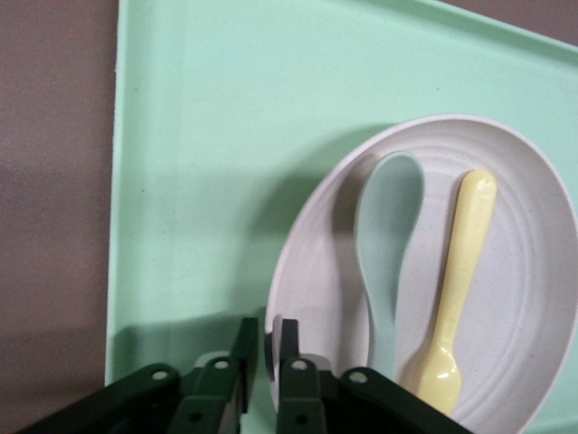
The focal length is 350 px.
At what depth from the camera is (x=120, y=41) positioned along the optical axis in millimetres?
130

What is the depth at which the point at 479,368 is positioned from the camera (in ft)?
0.716

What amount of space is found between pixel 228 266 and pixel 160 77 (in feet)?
0.279

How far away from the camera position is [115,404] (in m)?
0.096

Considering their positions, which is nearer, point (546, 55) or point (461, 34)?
point (461, 34)

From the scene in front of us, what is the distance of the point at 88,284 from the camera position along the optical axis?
0.145 meters

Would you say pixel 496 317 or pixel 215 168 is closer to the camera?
pixel 215 168

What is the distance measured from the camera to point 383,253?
0.177 m

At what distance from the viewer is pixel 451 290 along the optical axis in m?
0.199

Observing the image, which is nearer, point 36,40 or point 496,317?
point 36,40

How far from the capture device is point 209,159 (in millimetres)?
153

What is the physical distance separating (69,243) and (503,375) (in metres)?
0.255

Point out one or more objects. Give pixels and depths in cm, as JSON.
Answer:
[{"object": "plate", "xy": [534, 272], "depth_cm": 21.9}, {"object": "fork", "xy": [457, 288], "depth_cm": 19.8}]

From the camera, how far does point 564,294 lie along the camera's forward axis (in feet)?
0.704

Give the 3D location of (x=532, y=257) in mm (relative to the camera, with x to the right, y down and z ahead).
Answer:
(151, 23, 217)

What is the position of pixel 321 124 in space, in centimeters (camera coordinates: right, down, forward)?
(1.5, -4.7, 17.0)

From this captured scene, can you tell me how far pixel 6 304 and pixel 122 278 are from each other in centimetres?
4.3

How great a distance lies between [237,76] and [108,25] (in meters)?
0.053
